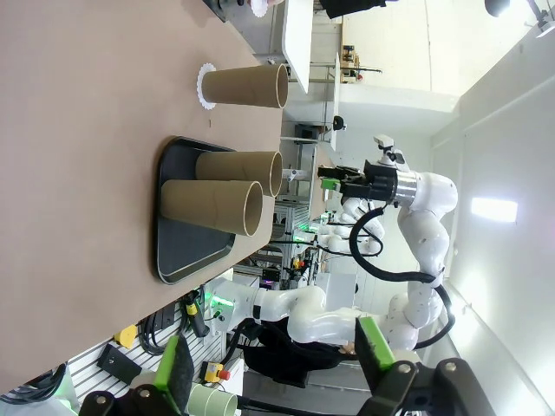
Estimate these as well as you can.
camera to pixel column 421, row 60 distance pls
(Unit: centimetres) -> 363.0 cm
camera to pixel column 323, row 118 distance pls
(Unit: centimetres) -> 422.6 cm
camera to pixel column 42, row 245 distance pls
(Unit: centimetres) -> 27.8 cm
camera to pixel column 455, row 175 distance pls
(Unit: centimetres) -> 358.2 cm
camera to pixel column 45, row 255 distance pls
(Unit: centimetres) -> 28.2 cm
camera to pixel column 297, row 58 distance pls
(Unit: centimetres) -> 156.7 cm
